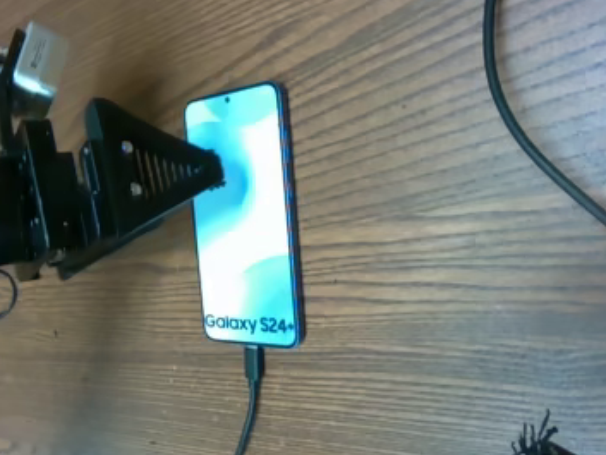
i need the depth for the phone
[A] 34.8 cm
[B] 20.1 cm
A
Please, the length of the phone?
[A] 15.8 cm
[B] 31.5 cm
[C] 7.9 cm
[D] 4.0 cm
A
